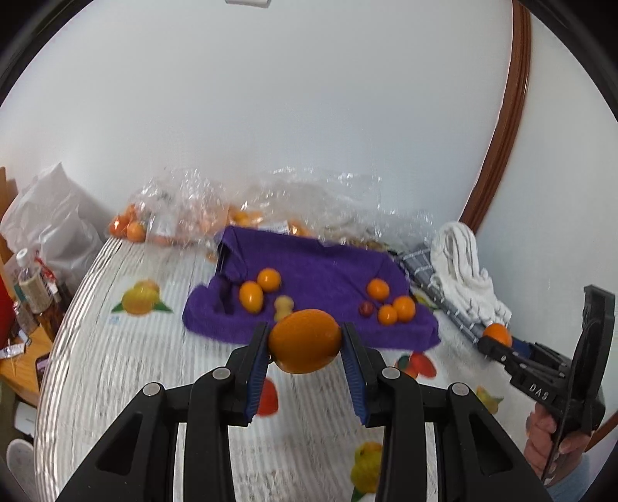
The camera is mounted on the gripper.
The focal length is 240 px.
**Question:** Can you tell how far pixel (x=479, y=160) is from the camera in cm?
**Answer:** ~55.8 centimeters

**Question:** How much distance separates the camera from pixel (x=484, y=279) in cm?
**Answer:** ~40.2 centimeters

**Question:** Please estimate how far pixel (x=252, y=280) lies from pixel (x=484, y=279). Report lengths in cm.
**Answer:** ~46.5 centimeters

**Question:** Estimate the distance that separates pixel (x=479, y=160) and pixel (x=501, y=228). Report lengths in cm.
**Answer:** ~23.0 centimeters

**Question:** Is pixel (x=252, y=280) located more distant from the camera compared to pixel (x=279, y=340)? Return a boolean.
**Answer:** true

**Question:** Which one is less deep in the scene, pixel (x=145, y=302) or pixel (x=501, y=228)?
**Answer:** pixel (x=145, y=302)

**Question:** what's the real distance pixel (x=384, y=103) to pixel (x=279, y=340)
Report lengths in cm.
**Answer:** ~54.5 centimeters

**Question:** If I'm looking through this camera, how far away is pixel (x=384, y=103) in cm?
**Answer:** ~41.9 centimeters

